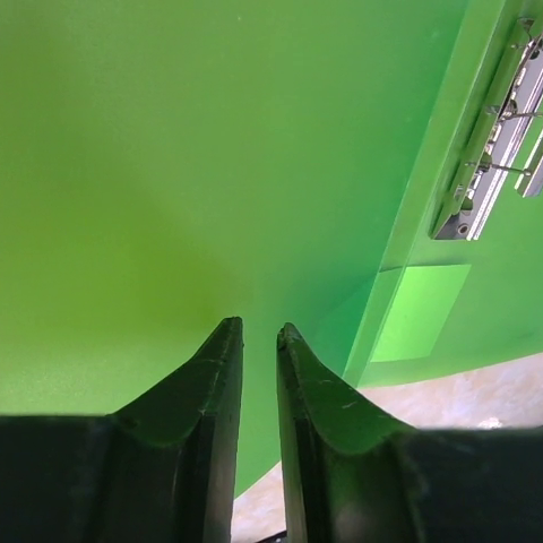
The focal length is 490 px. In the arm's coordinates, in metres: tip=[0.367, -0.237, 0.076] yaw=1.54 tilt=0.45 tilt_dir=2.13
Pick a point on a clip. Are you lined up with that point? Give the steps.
Clip: pixel (520, 113)
Where the gripper would land: (200, 239)
Error right in the picture ≈ 0.139 m
Error up in the picture ≈ 0.038 m
Picture right, in the arm's axes = (cos(yaw), sin(yaw)) = (cos(1.54), sin(1.54)) = (0.031, 1.000)
Picture up, in the arm's axes = (-sin(yaw), cos(yaw)) = (-1.000, 0.031)
Move = error right × picture right + error up × picture up = 0.139 × (0.031, 1.000) + 0.038 × (-1.000, 0.031) = (-0.034, 0.140) m
Target = tip + move = (0.367, -0.237) + (-0.034, 0.140) = (0.333, -0.097) m
Distance to move = √((-0.034)² + 0.140²) = 0.144 m
Lined up (within 0.02 m)? 0.144 ≥ 0.02, so no
